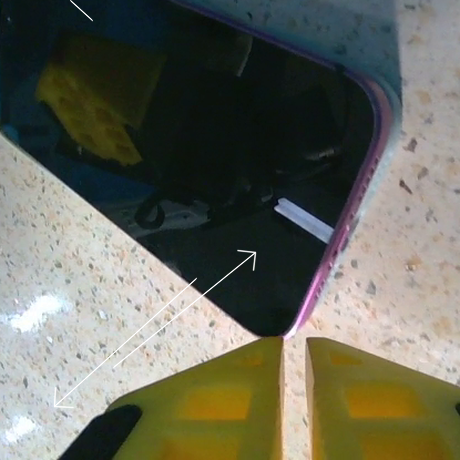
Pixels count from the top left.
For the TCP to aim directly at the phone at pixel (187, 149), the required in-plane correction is 3 centimetres left and 3 centimetres up.
